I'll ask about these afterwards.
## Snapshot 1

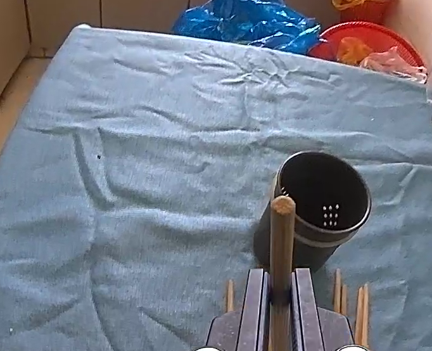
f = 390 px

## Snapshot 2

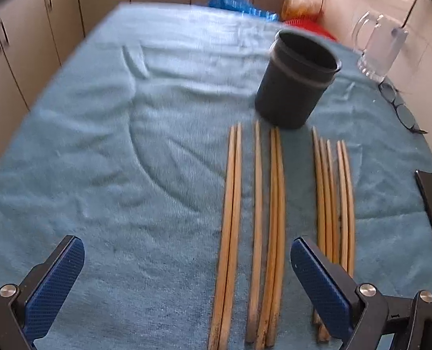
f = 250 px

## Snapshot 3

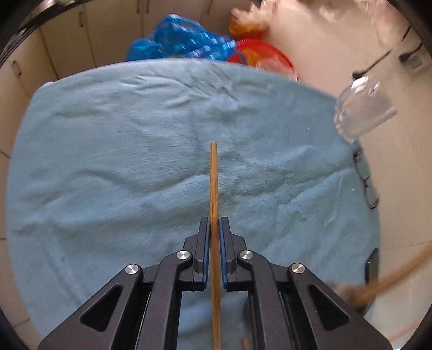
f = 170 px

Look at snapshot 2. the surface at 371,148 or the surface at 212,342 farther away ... the surface at 371,148
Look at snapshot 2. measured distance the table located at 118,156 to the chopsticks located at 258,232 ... 15.3cm
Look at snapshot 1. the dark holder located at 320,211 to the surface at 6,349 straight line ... 31.0cm
